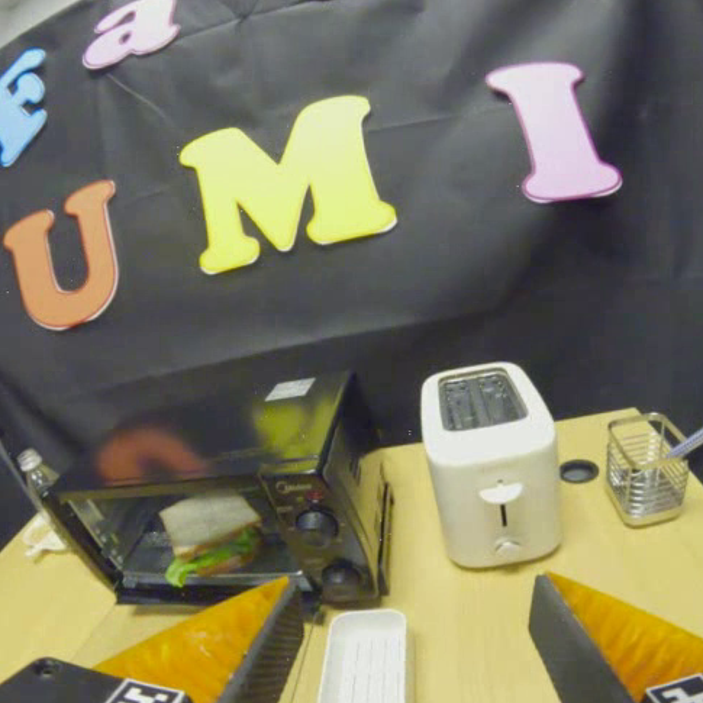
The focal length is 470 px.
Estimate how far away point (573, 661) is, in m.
0.096
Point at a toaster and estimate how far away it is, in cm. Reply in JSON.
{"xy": [492, 461], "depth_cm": 37.4}
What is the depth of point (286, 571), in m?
0.438
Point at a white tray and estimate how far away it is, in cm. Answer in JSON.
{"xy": [364, 679], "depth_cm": 30.8}
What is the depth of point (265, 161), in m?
0.661
